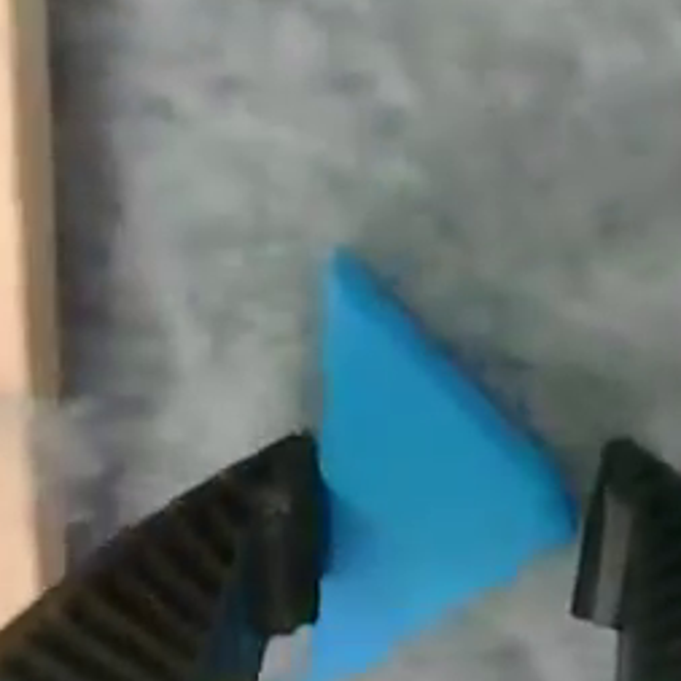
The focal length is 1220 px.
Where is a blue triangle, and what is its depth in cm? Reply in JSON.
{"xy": [429, 502], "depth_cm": 11.2}
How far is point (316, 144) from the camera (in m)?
0.104
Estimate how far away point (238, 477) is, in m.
0.110
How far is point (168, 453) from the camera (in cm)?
11.9
